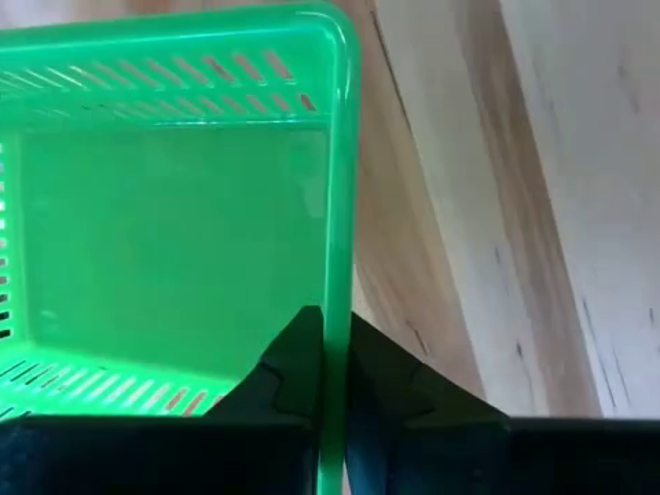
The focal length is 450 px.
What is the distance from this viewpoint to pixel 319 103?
0.499ft

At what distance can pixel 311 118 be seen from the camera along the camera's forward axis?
0.567 feet

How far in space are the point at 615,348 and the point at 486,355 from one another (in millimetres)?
50

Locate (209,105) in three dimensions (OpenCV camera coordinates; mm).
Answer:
(-45, -53, 162)

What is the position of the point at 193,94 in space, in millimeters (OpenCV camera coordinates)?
(-47, -53, 149)

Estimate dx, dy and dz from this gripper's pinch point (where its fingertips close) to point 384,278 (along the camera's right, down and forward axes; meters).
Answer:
(0.025, -0.005, 0.110)

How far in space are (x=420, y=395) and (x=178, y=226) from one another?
0.156 m

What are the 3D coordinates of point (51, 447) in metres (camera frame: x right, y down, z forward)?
(-0.022, 0.016, 0.032)

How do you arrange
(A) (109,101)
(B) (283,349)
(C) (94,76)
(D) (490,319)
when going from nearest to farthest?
1. (B) (283,349)
2. (C) (94,76)
3. (A) (109,101)
4. (D) (490,319)

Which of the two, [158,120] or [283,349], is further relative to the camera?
[158,120]

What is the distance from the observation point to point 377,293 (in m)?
0.224

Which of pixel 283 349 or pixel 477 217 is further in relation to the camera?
pixel 477 217

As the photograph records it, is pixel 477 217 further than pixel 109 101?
Yes

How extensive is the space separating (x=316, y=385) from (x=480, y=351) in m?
0.164

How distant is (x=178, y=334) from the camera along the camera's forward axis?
0.199m

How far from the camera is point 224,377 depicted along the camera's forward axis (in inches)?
7.68

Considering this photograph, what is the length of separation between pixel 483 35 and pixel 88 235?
0.635 feet

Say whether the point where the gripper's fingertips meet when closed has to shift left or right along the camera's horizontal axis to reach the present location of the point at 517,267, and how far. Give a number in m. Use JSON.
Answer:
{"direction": "right", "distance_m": 0.078}

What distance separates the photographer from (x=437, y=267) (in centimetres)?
20.9

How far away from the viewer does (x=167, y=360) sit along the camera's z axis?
20.2 cm

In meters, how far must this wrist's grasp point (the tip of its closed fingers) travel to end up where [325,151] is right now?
0.088

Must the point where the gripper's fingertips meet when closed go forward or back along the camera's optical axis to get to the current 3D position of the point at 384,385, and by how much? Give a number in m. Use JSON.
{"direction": "back", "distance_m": 0.042}

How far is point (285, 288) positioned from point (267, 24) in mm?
111

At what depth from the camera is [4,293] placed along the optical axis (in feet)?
0.689

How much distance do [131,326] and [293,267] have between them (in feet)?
0.288

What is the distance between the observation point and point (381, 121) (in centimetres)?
20.0

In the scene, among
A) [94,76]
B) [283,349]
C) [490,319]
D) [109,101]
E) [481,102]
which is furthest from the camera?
[490,319]
